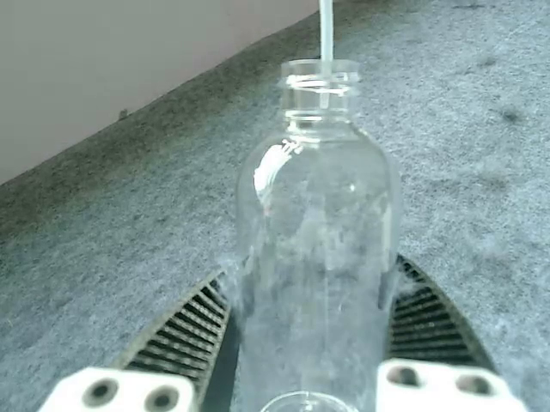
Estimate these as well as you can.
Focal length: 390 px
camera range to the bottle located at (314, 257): 9.9 cm.
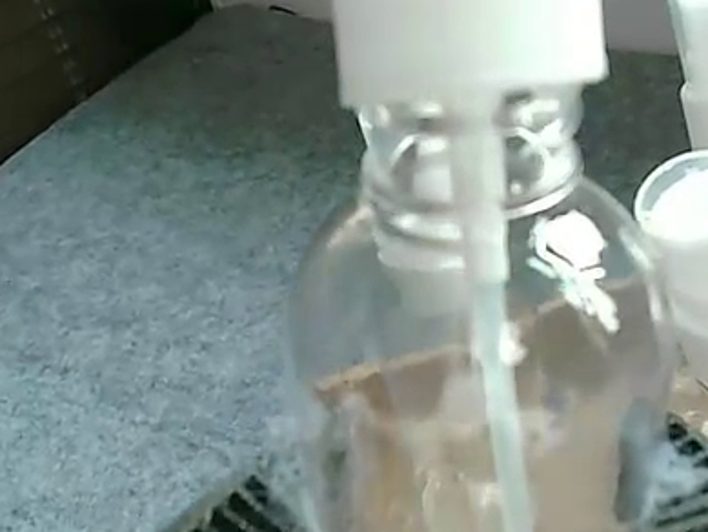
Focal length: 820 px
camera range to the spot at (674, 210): 12.8 cm.
